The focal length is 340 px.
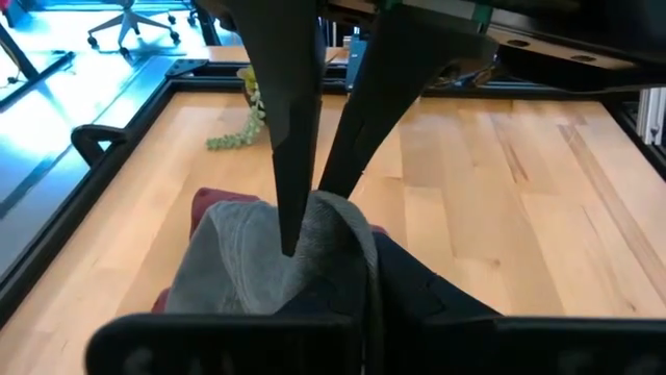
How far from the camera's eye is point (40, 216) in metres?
1.54

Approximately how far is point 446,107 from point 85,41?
3.29 meters

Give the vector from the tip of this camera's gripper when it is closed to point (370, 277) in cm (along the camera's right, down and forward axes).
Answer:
(-0.1, 0.3, -2.5)

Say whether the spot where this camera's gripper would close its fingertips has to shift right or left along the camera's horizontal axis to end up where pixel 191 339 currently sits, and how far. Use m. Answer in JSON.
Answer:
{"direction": "left", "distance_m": 0.025}

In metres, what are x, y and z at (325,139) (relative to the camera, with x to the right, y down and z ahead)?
(-0.015, -0.075, 0.485)

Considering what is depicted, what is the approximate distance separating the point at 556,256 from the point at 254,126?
402mm

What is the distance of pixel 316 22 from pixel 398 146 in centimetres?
39.1

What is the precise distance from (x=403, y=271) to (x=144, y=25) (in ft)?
11.71

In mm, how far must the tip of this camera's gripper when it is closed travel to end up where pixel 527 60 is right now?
98

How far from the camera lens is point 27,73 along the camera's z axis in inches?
91.34

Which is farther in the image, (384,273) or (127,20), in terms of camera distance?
(127,20)

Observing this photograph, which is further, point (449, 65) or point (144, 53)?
point (144, 53)

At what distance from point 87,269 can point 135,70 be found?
258.8 cm

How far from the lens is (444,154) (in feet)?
1.51

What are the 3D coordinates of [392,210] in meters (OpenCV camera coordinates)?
(0.066, 0.023, 0.395)

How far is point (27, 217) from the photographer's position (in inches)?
60.33

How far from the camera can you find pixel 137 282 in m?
0.34

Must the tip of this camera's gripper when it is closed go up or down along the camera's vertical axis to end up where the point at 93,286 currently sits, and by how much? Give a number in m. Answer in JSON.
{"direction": "down", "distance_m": 0.078}

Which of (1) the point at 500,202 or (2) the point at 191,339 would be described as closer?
(2) the point at 191,339

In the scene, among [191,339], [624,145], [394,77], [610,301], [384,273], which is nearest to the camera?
[191,339]

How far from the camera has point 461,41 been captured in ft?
0.30

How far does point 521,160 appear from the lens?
1.468 feet

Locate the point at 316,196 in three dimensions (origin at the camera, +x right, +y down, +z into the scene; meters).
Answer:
(-0.006, 0.002, 0.115)

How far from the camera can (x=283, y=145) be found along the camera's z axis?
11.1cm

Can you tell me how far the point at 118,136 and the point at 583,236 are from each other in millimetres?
595

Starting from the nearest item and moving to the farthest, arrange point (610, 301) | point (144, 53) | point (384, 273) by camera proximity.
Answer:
1. point (384, 273)
2. point (610, 301)
3. point (144, 53)

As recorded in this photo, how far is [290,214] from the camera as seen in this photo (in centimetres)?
12.1
